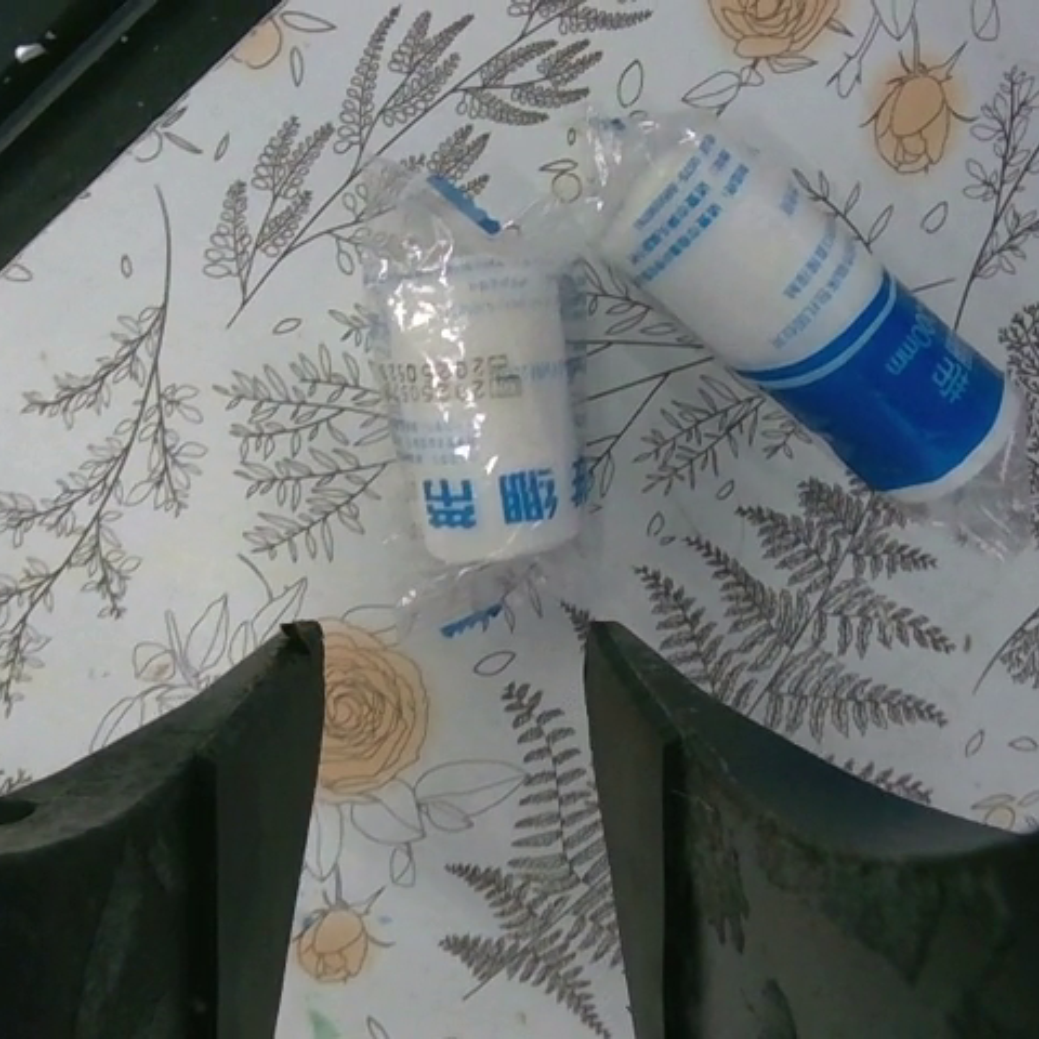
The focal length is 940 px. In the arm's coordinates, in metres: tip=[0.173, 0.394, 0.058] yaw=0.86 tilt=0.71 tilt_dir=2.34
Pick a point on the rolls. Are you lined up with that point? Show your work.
Rolls: pixel (485, 425)
Going straight down, the gripper lands at: (435, 573)
Offset right in the image ≈ 0.008 m
Offset up in the image ≈ 0.033 m
Image right, in the arm's axes = (cos(yaw), sin(yaw)) = (cos(0.86), sin(0.86)) = (0.652, 0.758)
Image up, in the arm's axes = (-sin(yaw), cos(yaw)) = (-0.758, 0.652)
Move = offset right * image right + offset up * image up = 0.008 * (0.652, 0.758) + 0.033 * (-0.758, 0.652) = (-0.020, 0.028) m
Goal = tip + move = (0.173, 0.394) + (-0.020, 0.028) = (0.153, 0.422) m
Length of the move = sqrt((-0.020)^2 + 0.028^2) = 0.034 m
Lined up (within 0.02 m)? 0.034 >= 0.02, so no
